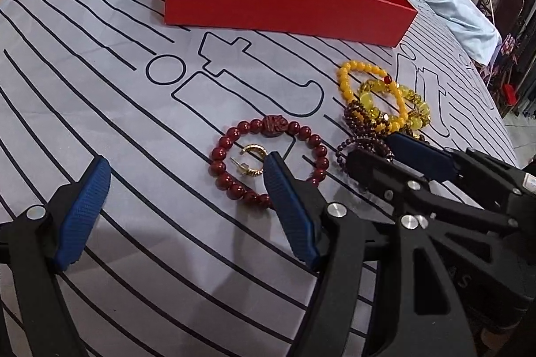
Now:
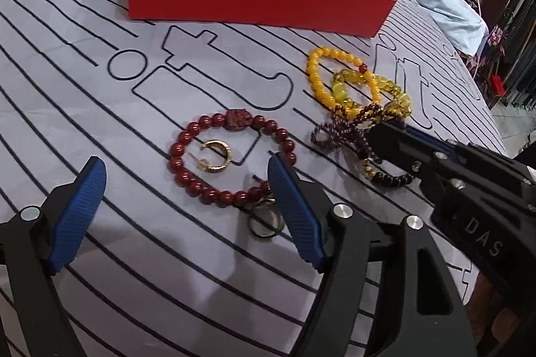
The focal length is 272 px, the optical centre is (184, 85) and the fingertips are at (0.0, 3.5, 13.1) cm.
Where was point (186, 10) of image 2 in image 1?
[220, 17]
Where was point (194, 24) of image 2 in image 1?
[229, 31]
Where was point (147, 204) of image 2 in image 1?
[190, 207]
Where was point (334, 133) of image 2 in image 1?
[361, 140]
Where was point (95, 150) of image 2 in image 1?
[136, 153]
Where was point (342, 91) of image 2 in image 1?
[369, 100]
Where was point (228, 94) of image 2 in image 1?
[265, 101]
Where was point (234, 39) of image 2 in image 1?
[267, 47]
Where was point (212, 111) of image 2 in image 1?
[251, 117]
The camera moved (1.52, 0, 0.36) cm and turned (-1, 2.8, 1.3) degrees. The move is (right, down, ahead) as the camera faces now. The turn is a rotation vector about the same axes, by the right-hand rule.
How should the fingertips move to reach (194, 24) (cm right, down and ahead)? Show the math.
Same point in image 1: (229, 31)
Lens distortion: small
With the camera's turn undone = (229, 31) rotated by (1, -2.8, -1.3) degrees = (214, 26)
Disparity in x = 214 - 194 = 20 px
Pixels from centre = 214 - 184 = 30 px
Depth = (focal length · move right - pixels from centre · move ahead) / disparity = (272 · 1.52 - 30 · 0.36) / 20 = (413.44 - 10.8) / 20 = 402.64 / 20 = 20.1 cm
Right of the camera = (x - centre x) · depth / focal length = (194 - 184) · 20.1 / 272 = 0.7 cm
Down from the camera = (y - centre y) · depth / focal length = (24 - 85) · 20.1 / 272 = -4.5 cm
From the fingertips = (right, down, depth) - fingertips = (0.7, -4.5, 20.1) - (0.0, 3.5, 13.1) = (0.7, -8.0, 7.0) cm
Is that point where the fingertips would close? no
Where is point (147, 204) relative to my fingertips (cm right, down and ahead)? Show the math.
Same point in image 1: (190, 207)
Lens distortion: too large to triangulate
Estimated depth ≈ 11.8 cm
Right of the camera ≈ -1.7 cm
Down from the camera ≈ 5.6 cm
From the fingertips = (right, down, depth) - fingertips = (-1.7, 5.6, 11.8) - (0.0, 3.5, 13.1) = (-1.7, 2.1, -1.3) cm
Is that point where the fingertips would close? maybe
